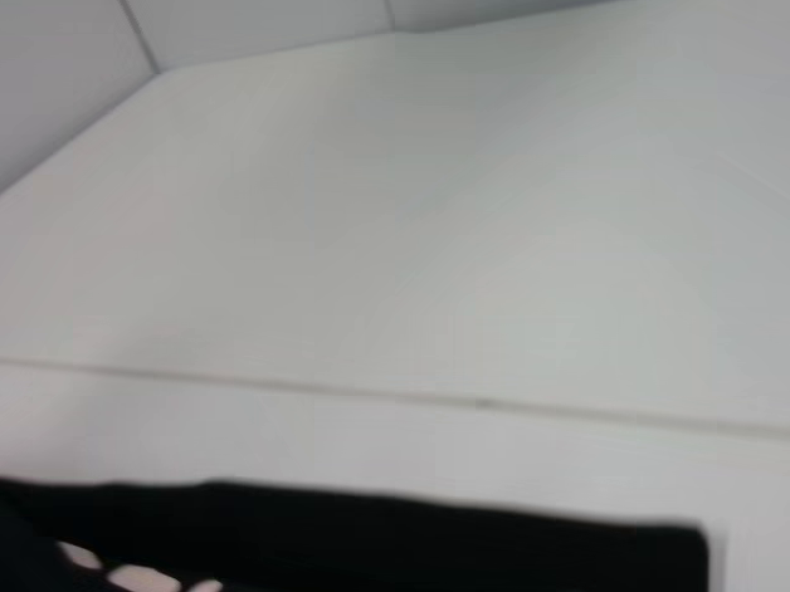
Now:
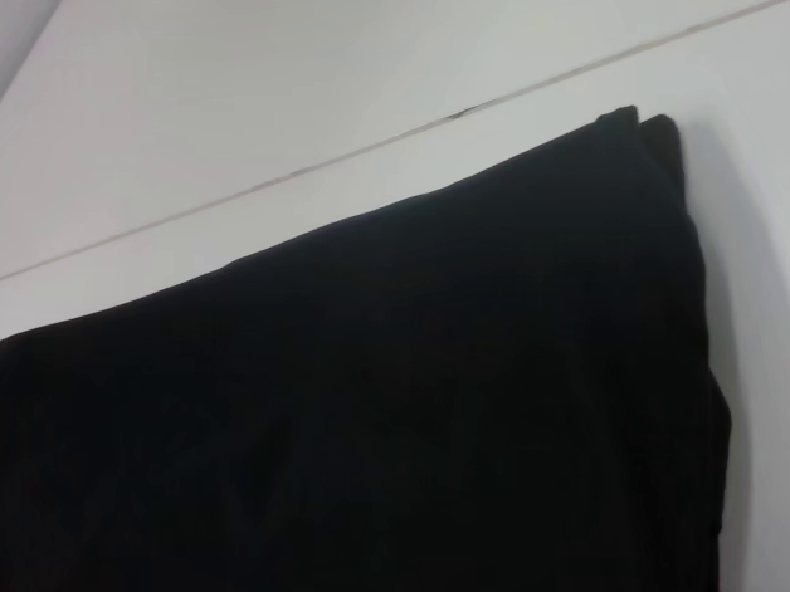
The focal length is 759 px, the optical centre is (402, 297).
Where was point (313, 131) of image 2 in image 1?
[341, 349]
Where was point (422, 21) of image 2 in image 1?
[473, 287]
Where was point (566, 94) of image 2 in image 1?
[596, 433]
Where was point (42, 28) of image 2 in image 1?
[105, 111]
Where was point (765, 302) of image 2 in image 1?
out of view
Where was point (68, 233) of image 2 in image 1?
[60, 341]
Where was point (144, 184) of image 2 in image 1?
[155, 324]
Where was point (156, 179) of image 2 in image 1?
[169, 325]
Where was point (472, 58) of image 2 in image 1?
[513, 348]
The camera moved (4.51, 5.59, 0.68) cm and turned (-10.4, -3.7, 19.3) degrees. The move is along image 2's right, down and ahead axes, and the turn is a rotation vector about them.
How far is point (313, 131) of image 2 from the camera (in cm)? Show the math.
Match in image 1: (341, 349)
Lens distortion: small
With the camera's turn undone = (341, 349) rotated by (10.4, 3.7, -19.3) degrees = (387, 222)
Parallax in y = 222 - 131 = 91 px
Pixels from centre = 222 - 297 = -75 px
Depth = (focal length · move down - pixels from centre · move ahead) / parallax = (759 · 5.59 - (-75) · 0.68) / 91 = (4242.81 - (-51)) / 91 = 4293.81 / 91 = 47.2 cm
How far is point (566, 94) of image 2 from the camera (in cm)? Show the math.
Match in image 1: (596, 433)
Lens distortion: small
With the camera's turn undone = (596, 433) rotated by (10.4, 3.7, -19.3) degrees = (658, 217)
Parallax in y = 217 - 94 = 123 px
Pixels from centre = 217 - 297 = -80 px
Depth = (focal length · move down - pixels from centre · move ahead) / parallax = (759 · 5.59 - (-80) · 0.68) / 123 = (4242.81 - (-54.4)) / 123 = 4297.21 / 123 = 34.9 cm
